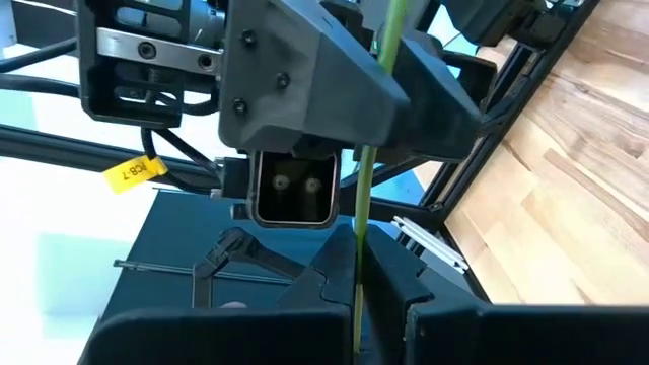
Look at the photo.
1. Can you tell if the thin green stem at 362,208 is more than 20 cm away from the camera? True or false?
false
